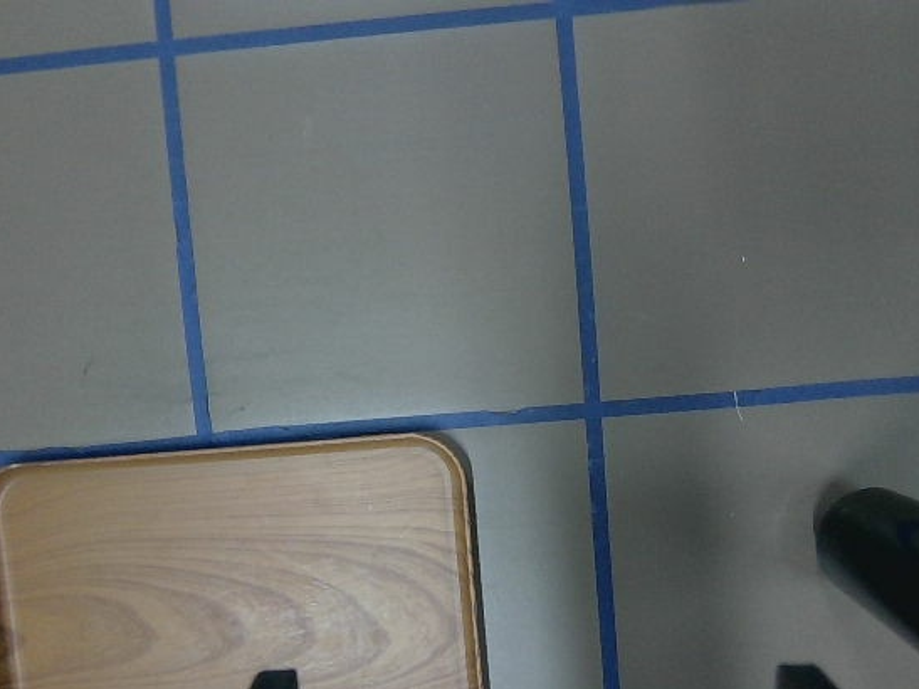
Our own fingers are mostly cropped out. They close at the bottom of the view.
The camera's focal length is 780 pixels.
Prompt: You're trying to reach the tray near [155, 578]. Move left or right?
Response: Left, I think.

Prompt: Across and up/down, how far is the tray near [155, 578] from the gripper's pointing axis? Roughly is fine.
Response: The gripper should go 8 inches left and 3 inches down.

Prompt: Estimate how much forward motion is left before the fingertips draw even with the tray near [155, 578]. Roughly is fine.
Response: Looks like 13 inches.

